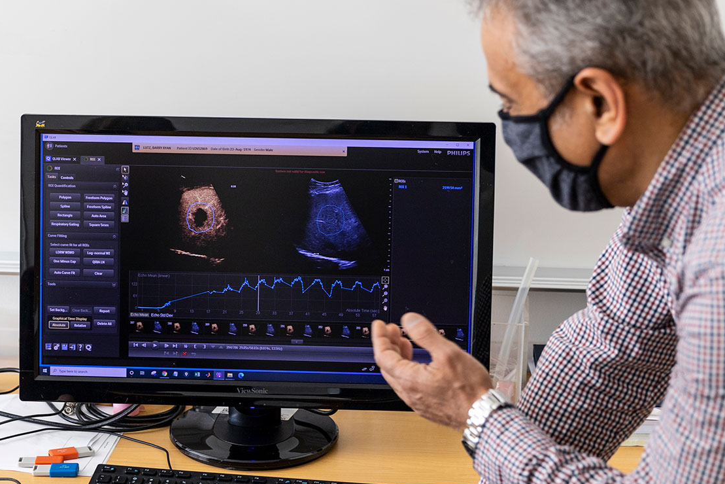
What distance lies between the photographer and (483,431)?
3.87 ft

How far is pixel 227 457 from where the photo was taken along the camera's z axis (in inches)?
59.6

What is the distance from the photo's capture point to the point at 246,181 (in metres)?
1.52

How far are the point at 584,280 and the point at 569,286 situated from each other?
3 cm

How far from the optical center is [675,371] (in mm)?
1071

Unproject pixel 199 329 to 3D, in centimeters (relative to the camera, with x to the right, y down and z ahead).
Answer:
(-27, 14, 155)

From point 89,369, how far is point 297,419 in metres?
0.38

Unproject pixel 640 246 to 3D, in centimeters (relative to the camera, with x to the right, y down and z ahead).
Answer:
(34, 1, 120)

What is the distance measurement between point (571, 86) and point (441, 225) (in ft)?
1.59

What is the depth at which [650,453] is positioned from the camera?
1.08 metres

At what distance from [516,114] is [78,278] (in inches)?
29.9

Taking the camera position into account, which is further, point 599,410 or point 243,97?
point 243,97

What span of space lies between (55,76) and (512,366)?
3.26 ft

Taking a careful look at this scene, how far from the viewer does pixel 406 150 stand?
5.03 ft

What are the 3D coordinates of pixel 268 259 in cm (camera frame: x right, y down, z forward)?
(-15, 3, 154)

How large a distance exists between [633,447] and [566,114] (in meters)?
0.76

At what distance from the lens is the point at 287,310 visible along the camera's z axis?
1.55m

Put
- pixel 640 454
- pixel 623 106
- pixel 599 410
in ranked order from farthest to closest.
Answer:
pixel 640 454 > pixel 599 410 > pixel 623 106

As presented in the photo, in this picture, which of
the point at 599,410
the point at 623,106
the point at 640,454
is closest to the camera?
the point at 623,106

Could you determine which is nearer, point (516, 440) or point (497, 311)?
point (516, 440)

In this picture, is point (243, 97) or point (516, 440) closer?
point (516, 440)

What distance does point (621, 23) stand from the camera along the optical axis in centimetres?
105

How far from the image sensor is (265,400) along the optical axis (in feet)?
5.11
